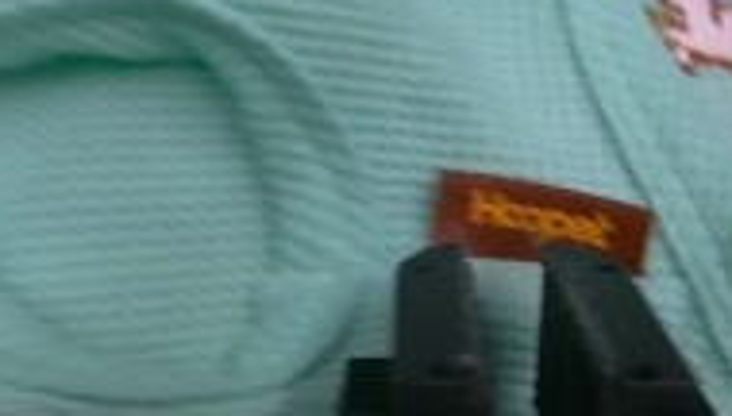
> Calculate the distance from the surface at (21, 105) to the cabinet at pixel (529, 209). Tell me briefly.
This photo doesn't show any cabinet.
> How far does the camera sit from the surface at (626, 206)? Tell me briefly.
It's 10.9 centimetres away.
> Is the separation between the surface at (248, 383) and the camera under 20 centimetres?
yes
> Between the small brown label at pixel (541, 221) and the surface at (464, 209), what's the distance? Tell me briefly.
They're about 1.0 centimetres apart.
